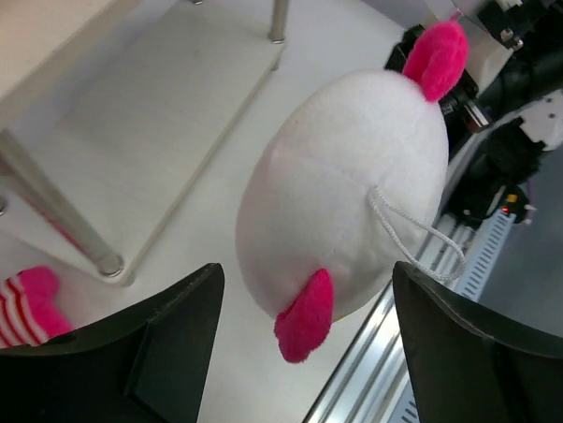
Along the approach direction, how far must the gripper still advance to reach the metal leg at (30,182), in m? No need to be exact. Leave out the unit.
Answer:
0.09
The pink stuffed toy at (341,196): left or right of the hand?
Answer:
right
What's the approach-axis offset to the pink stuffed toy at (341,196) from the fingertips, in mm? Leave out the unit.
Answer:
14
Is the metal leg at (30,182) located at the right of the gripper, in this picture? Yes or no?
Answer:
No
